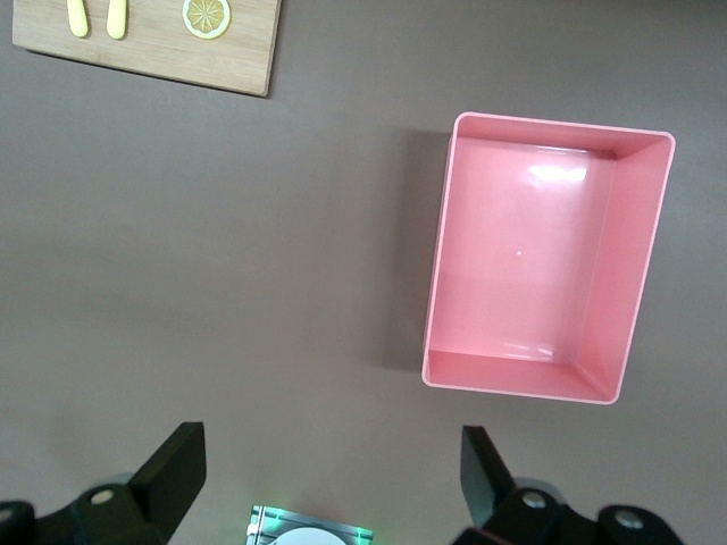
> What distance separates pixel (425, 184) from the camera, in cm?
Depth: 59.0 cm.
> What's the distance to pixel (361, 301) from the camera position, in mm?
It's roughly 624 mm from the lens.
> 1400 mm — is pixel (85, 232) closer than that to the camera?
Yes
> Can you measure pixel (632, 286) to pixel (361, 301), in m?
Roughly 0.339 m.
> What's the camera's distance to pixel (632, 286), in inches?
Depth: 20.3 in.
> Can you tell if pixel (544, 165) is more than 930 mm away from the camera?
No
